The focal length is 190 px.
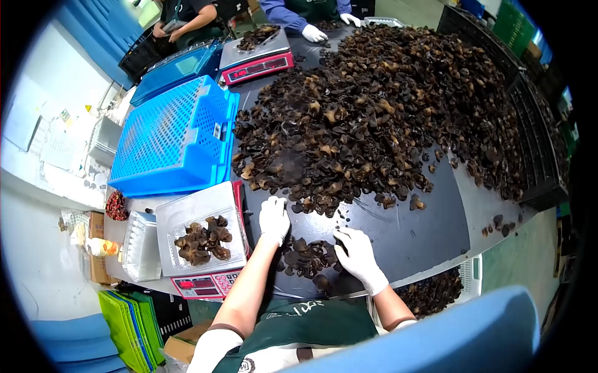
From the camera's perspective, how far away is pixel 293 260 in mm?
458

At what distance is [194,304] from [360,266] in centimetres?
160.7

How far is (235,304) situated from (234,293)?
24 mm

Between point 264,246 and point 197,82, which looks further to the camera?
point 197,82

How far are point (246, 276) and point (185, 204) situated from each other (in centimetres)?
26.8

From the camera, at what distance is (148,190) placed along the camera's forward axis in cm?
61.0

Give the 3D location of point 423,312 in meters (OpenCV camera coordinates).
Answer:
(0.653, 0.609, 0.627)

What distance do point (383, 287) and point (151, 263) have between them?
2.264 feet

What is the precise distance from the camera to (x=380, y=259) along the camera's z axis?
1.480 ft

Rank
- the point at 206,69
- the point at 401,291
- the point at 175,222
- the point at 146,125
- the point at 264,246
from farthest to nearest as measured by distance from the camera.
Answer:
the point at 401,291 > the point at 206,69 > the point at 146,125 > the point at 175,222 > the point at 264,246

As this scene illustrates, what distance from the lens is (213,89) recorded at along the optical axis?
1.747 feet

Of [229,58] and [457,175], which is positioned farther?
[229,58]

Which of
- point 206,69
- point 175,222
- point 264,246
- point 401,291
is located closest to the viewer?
point 264,246

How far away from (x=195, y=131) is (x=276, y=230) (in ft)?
1.15

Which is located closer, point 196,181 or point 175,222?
point 175,222

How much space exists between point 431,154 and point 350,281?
46.5 centimetres

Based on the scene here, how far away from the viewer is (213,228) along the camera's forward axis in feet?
1.37

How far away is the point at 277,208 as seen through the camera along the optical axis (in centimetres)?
48.9

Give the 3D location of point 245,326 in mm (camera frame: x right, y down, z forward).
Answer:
(-88, 259, 283)

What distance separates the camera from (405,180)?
470mm

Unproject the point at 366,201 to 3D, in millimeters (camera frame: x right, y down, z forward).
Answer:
(204, 34, 498)

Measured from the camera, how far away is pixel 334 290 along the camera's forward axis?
452 millimetres

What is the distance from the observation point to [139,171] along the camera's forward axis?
0.48m
